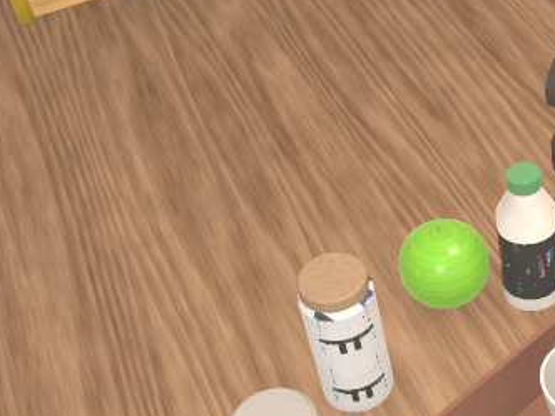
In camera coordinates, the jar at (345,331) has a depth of 90.9 cm.
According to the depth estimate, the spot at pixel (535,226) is 95.8 cm from the camera.
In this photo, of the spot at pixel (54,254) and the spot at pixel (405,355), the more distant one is the spot at pixel (54,254).
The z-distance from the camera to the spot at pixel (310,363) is 103.6 cm.
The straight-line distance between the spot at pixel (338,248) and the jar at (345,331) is 24.1 cm.
